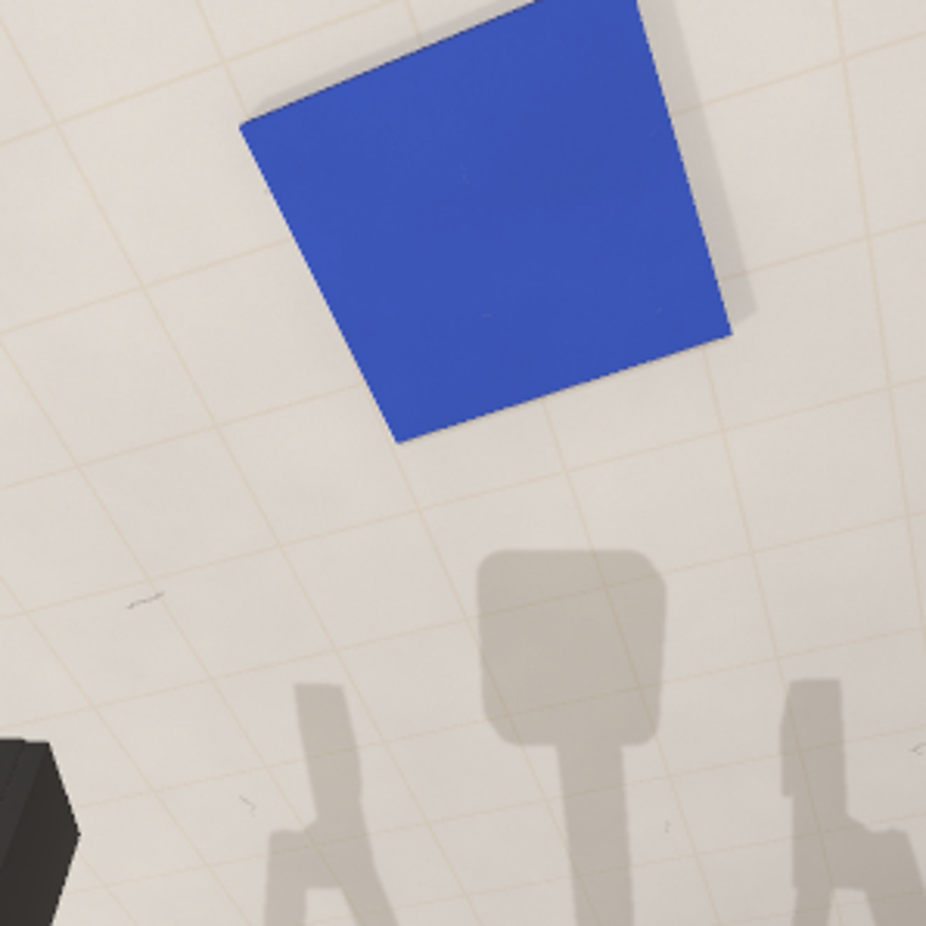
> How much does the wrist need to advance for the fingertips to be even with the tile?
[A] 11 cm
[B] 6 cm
A
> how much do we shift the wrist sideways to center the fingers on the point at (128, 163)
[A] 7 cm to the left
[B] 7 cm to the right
A
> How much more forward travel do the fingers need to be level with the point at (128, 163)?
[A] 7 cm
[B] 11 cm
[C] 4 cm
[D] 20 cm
B
